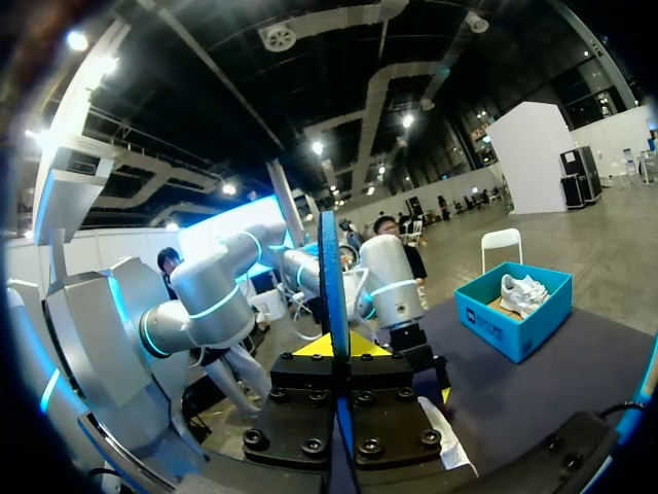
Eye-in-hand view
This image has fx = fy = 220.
front-most of the surface at (358, 187), the surface at (494, 395)	the surface at (494, 395)
the surface at (290, 80) depth	3.5 m
the surface at (299, 82) camera distance	3.7 m
distant one of the surface at (267, 172), the surface at (390, 306)	the surface at (267, 172)
the surface at (215, 174) z-depth	5.1 m
dist the surface at (390, 306) to the surface at (494, 395)	0.4 m
